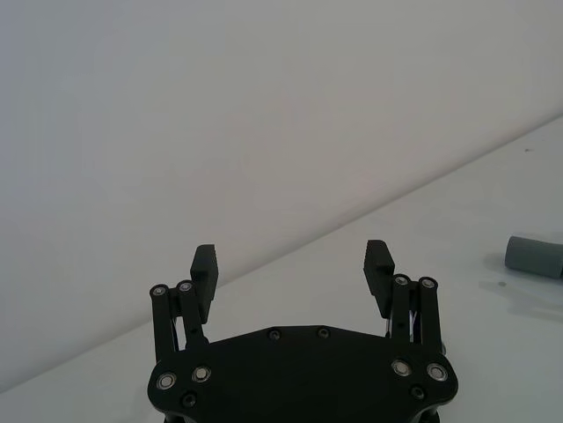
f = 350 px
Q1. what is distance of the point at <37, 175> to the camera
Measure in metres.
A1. 0.334 m.

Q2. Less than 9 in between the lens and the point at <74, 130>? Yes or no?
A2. No.

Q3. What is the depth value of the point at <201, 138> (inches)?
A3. 14.8 in.

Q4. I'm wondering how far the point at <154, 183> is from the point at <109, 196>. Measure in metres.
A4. 0.048 m.

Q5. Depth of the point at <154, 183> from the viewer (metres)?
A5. 0.376 m.

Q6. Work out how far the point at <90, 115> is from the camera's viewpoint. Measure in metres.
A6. 0.329 m.

